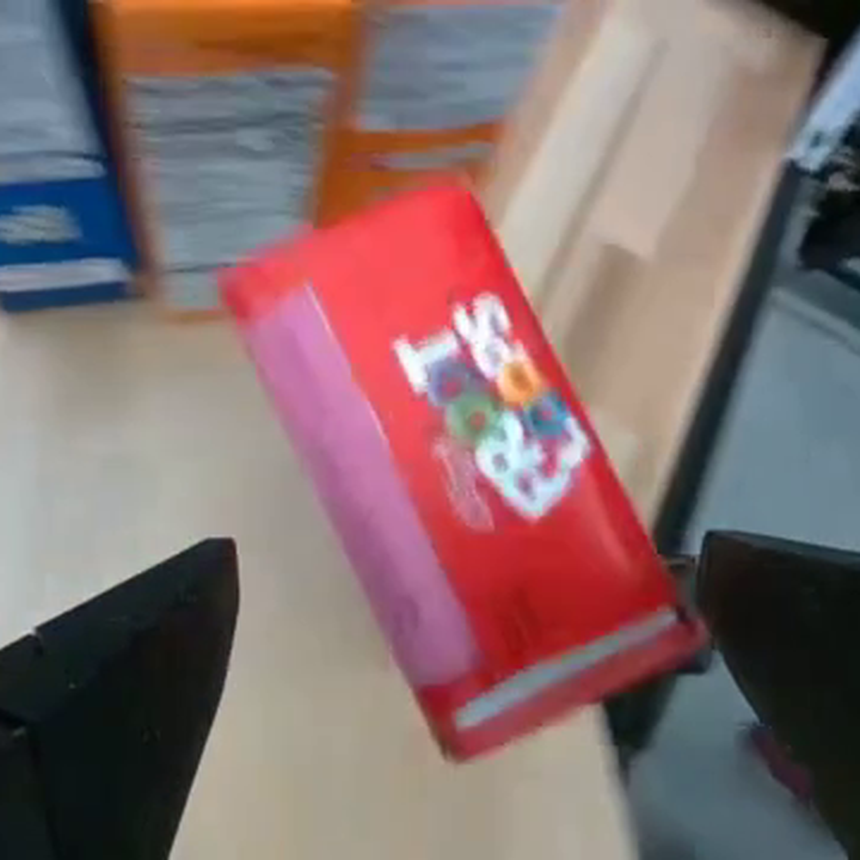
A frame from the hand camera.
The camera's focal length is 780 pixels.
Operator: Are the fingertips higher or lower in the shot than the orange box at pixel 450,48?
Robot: In the shot, the fingertips appear lower than the orange box at pixel 450,48.
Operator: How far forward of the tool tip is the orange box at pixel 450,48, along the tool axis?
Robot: The remaining forward travel before the fingers are even with the orange box at pixel 450,48 is 6.4 centimetres.
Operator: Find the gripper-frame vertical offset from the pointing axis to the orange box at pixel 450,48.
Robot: The gripper's vertical error to the orange box at pixel 450,48, expressed in its own frame, is 7.4 centimetres up.
